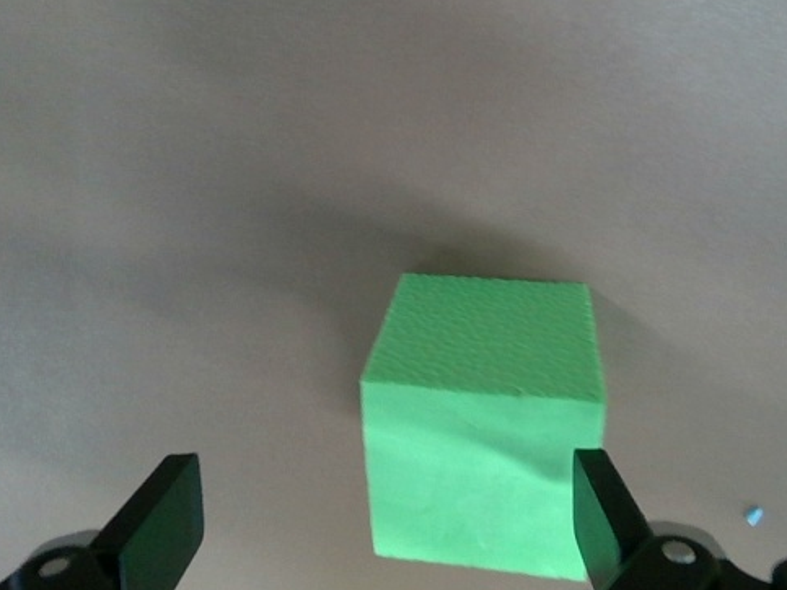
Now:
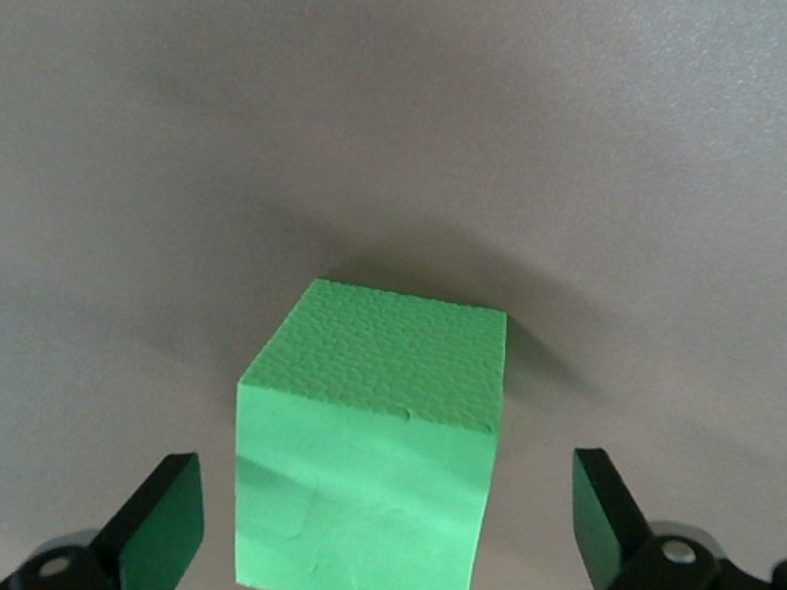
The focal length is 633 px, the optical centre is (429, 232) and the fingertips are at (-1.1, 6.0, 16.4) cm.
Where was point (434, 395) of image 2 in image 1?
[538, 371]
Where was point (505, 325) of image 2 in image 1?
[589, 296]
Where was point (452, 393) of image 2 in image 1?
[554, 368]
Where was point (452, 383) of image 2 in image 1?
[552, 359]
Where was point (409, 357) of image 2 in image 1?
[508, 339]
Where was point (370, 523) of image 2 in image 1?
[492, 492]
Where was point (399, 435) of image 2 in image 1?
[512, 411]
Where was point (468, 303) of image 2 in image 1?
[549, 280]
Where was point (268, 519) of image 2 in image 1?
[399, 496]
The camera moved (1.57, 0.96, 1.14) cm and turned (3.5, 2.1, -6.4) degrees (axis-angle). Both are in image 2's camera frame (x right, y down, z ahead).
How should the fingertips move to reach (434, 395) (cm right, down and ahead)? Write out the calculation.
In image 1: (538, 371)
Lens distortion: small
Corrected for the turn = (538, 371) rotated by (-3.5, -2.1, 6.4) degrees = (497, 421)
Shift in x = 497 - 434 = 63 px
Pixels from centre = 497 - 429 = 68 px
Depth = (focal length · move right - pixels from centre · move ahead) / shift = (633 · 1.57 - 68 · 1.14) / 63 = (993.81 - 77.52) / 63 = 916.29 / 63 = 14.5 cm
Right of the camera = (x - centre x) · depth / focal length = (434 - 429) · 14.5 / 633 = 0.1 cm
Down from the camera = (y - centre y) · depth / focal length = (395 - 232) · 14.5 / 633 = 3.7 cm
Offset = (right, down, depth) - fingertips = (0.1, 3.7, 14.5) - (-1.1, 6.0, 16.4) = (1.2, -2.3, -1.9) cm
Between the fingers? no
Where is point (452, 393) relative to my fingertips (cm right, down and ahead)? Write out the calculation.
In image 1: (554, 368)
Lens distortion: small
Corrected for the turn = (554, 368) rotated by (-3.5, -2.1, 6.4) degrees = (514, 420)
Shift in x = 514 - 452 = 62 px
Pixels from centre = 514 - 429 = 85 px
Depth = (focal length · move right - pixels from centre · move ahead) / shift = (633 · 1.57 - 85 · 1.14) / 62 = (993.81 - 96.9) / 62 = 896.91 / 62 = 14.5 cm
Right of the camera = (x - centre x) · depth / focal length = (452 - 429) · 14.5 / 633 = 0.5 cm
Down from the camera = (y - centre y) · depth / focal length = (393 - 232) · 14.5 / 633 = 3.7 cm
Offset = (right, down, depth) - fingertips = (0.5, 3.7, 14.5) - (-1.1, 6.0, 16.4) = (1.6, -2.3, -1.9) cm
Between the fingers? no
